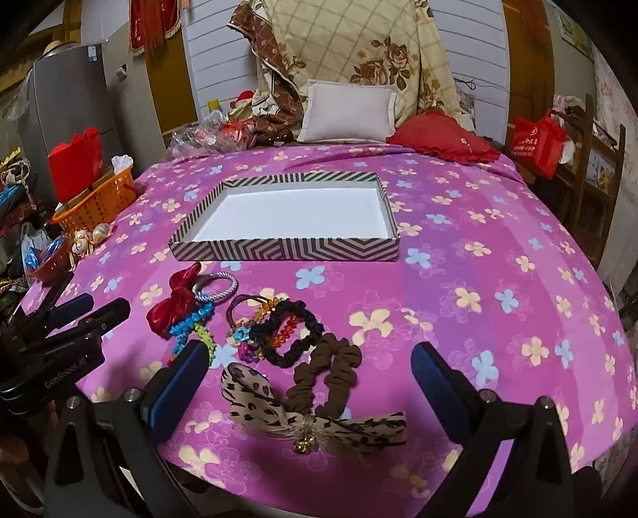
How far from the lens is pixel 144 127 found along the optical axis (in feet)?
3.993

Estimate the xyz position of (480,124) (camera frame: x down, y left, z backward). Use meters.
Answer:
(-0.761, -0.884, -0.842)

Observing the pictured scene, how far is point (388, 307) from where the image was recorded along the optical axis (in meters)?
0.249

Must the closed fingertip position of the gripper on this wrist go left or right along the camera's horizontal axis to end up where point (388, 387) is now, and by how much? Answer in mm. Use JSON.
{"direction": "right", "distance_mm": 68}

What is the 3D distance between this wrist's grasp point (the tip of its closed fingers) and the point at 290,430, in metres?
0.086

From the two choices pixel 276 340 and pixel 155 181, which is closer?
pixel 276 340

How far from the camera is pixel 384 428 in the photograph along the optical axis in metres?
0.136

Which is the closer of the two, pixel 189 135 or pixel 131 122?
pixel 189 135

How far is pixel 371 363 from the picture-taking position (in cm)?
20.5

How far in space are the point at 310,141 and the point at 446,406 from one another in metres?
1.051

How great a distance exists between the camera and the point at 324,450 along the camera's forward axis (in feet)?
0.499

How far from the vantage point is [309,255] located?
0.308m

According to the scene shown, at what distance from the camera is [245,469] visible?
14.2cm

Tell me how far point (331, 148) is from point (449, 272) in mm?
570

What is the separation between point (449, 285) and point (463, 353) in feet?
0.306

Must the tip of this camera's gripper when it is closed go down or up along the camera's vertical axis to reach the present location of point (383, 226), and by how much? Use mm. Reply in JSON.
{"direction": "up", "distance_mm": 107}

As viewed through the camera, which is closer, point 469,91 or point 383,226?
point 383,226

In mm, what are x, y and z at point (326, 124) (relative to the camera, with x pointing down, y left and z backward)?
(-617, -78, -883)

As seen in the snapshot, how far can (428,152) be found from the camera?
63.0cm

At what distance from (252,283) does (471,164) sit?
0.715 meters

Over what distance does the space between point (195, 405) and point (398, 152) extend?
0.772 metres

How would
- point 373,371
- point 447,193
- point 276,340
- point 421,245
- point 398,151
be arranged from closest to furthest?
point 373,371 → point 276,340 → point 421,245 → point 447,193 → point 398,151

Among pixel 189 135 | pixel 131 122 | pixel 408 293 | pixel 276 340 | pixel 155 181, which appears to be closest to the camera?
pixel 276 340

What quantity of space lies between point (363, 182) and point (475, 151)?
480mm

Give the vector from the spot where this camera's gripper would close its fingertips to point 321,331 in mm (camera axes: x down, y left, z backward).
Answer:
(20, -12, -100)

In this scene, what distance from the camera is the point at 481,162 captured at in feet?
1.825

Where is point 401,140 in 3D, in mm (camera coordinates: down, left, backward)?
(-465, -329, -727)
